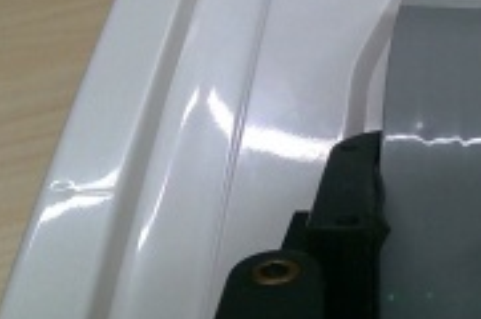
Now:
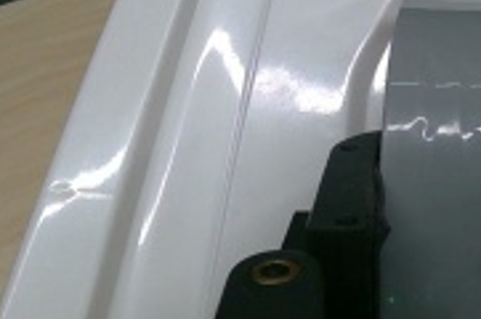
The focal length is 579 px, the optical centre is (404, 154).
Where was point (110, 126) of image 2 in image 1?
moved
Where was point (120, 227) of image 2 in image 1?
moved
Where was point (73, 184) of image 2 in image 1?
moved
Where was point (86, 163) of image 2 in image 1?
moved
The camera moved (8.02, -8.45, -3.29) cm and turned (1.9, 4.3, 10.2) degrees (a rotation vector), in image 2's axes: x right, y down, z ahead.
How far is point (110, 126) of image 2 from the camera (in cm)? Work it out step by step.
Match in image 1: it moved, so can't triangulate
Depth ≈ 11.9 cm
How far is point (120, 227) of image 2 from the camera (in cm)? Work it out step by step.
Match in image 1: it moved, so can't triangulate
Depth ≈ 11.0 cm
